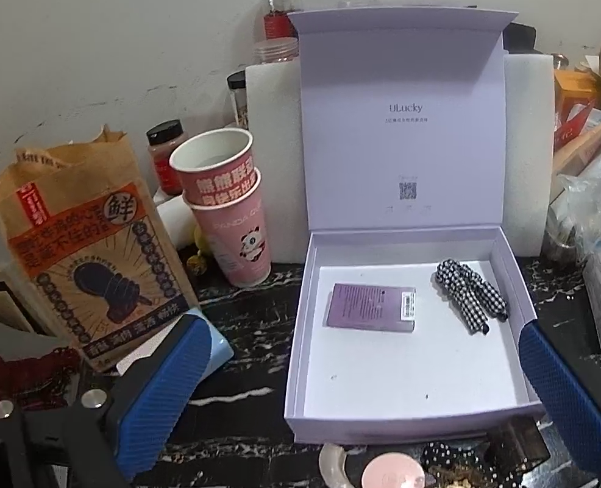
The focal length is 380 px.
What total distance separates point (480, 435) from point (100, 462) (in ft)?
1.048

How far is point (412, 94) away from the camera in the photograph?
35.8 cm

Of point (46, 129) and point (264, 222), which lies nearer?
point (264, 222)

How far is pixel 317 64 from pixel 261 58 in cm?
8.9

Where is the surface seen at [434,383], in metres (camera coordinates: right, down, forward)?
(0.123, 0.136, 0.324)

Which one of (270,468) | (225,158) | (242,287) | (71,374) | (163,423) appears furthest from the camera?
(71,374)

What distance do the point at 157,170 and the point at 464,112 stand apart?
1.485 feet

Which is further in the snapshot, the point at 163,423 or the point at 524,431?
the point at 524,431

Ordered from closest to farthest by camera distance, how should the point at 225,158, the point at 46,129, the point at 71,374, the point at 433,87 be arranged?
the point at 433,87, the point at 225,158, the point at 46,129, the point at 71,374

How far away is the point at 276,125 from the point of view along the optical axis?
0.400 meters

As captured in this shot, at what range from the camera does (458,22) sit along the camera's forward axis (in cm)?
30.7

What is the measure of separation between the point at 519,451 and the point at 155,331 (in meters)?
0.378

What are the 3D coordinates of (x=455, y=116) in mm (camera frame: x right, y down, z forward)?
(162, -135, 356)

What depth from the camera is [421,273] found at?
429 mm

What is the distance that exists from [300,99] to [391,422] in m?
0.328

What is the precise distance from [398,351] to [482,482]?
0.162 metres

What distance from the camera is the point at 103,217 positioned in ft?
1.008

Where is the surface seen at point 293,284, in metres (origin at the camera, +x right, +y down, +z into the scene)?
(-0.009, 0.049, 0.457)

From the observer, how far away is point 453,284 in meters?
0.379

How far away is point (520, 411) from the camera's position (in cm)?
24.1

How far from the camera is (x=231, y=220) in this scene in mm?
381

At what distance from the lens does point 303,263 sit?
1.567ft

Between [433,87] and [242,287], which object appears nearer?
[433,87]
